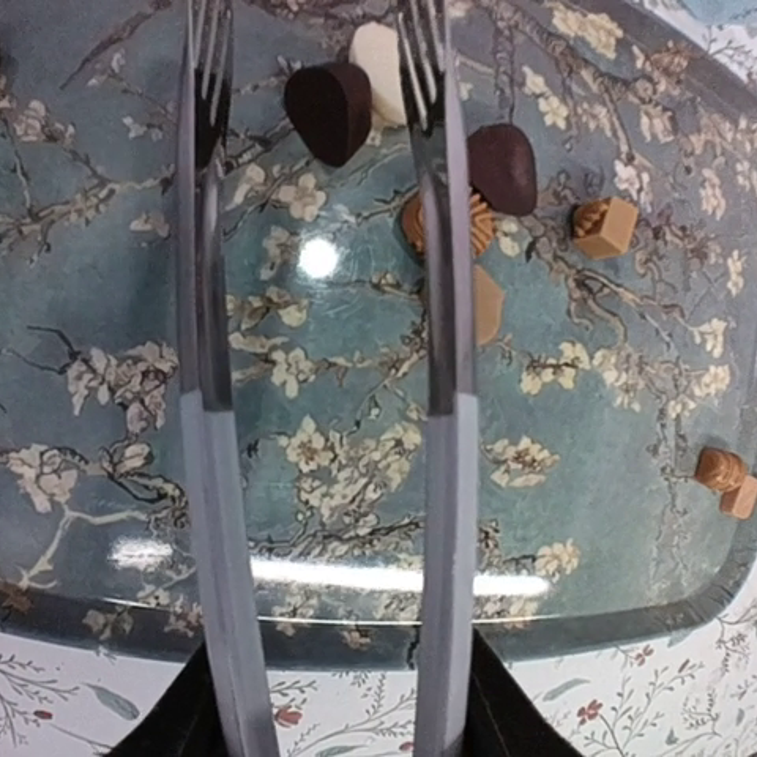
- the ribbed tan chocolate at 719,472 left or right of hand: Right.
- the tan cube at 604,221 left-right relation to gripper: Right.
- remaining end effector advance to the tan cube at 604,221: 0.123 m.
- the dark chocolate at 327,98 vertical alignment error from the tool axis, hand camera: 0.098 m up.
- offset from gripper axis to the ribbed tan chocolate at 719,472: 0.189 m right, 0.054 m down.
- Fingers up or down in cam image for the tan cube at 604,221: Up.
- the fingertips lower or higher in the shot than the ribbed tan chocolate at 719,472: Lower.
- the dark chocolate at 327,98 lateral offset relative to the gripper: 0.005 m left.
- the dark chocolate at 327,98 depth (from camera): 0.150 m.
